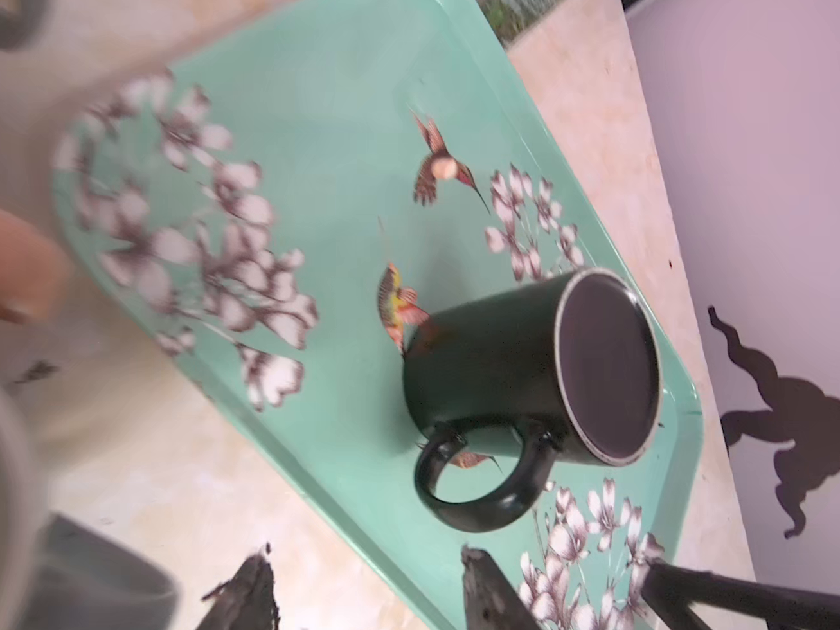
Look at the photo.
With y growing downward, would a filter keeping objects whose y is smaller than the y of the black loop handle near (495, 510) keep the matte black ceramic mug?
yes
Which of the matte black ceramic mug or the black loop handle survives longer if the picture is cropped upward from its bottom?
the matte black ceramic mug
